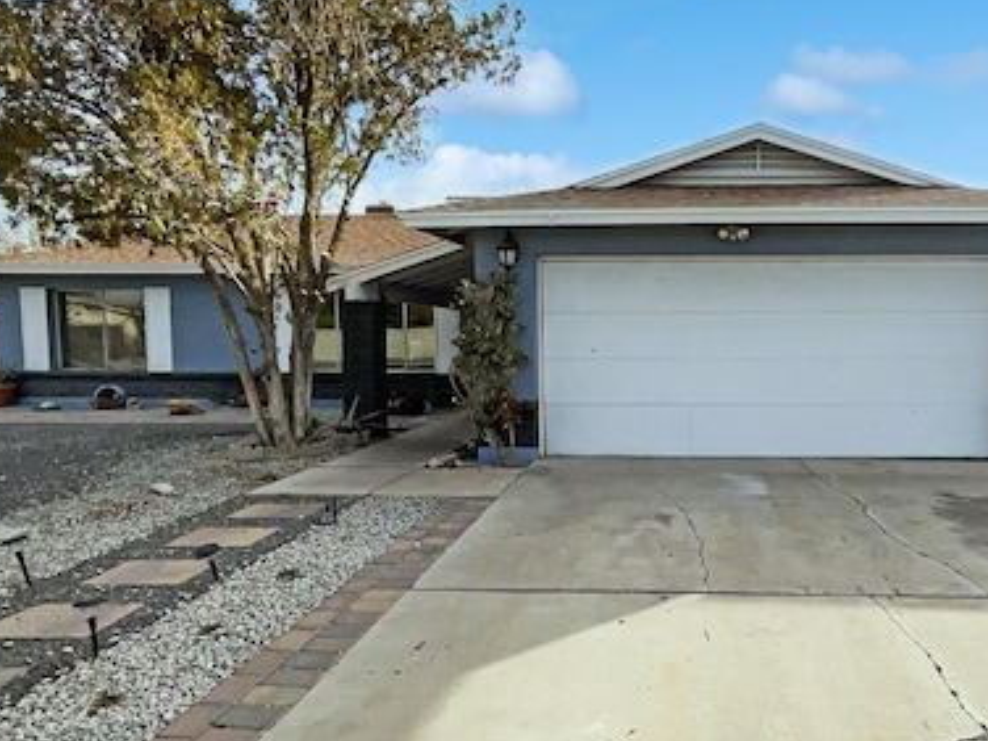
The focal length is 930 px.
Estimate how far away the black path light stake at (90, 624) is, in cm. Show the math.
Edge pixels: (80, 599), (98, 656)
Physical span ≈ 27.0 cm
Apparent span = √((98 − 80)² + (656 − 599)²) = 60 px
Distance = focal length × physical span / apparent span = 930 × 27.0 / 60 = 418.5 cm
